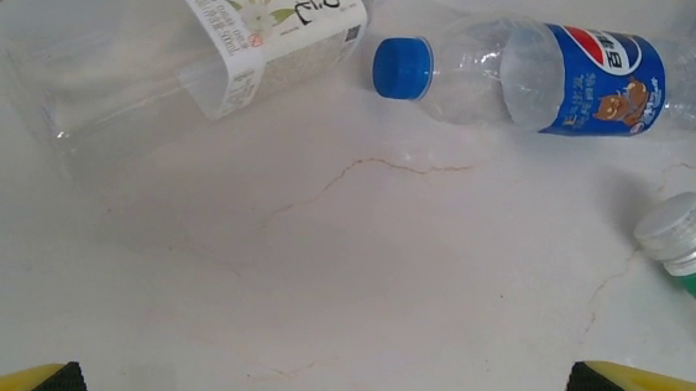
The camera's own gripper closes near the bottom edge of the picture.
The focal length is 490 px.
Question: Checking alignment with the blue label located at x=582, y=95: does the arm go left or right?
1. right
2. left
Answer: 1

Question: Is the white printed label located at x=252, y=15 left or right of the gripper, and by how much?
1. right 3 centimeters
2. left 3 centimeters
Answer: 2

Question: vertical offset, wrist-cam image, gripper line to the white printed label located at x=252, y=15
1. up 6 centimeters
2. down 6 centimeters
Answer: 1

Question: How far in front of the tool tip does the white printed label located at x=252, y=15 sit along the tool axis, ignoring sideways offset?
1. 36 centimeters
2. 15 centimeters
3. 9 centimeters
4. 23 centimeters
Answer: 2

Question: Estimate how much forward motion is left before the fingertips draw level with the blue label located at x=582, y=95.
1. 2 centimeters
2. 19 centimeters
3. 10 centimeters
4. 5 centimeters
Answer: 2

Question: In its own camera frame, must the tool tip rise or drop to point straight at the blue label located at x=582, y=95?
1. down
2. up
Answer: 2

